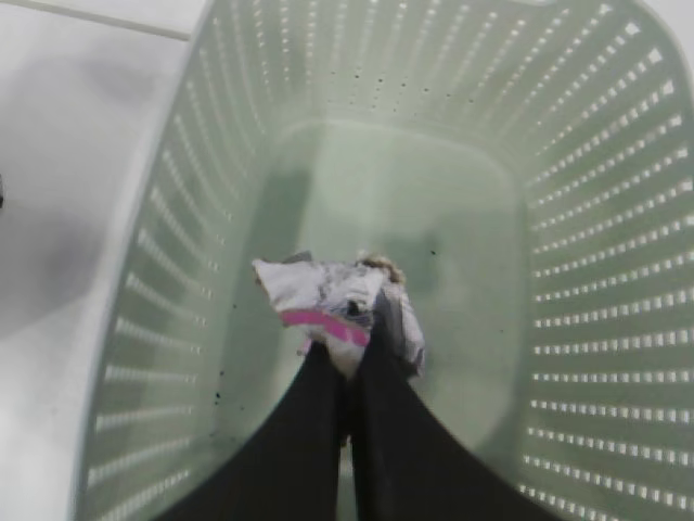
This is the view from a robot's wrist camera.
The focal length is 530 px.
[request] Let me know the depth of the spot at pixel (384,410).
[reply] ~8.6 cm
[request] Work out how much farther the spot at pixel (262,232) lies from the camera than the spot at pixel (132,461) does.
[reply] ~8.3 cm
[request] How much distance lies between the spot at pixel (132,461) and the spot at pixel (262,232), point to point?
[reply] ~10.5 cm
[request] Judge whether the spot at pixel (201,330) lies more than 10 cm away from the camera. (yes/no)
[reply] yes
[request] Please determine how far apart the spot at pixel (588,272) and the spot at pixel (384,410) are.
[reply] ~14.4 cm
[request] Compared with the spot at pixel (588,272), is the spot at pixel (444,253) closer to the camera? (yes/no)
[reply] no
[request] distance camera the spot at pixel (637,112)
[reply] ~18.3 cm
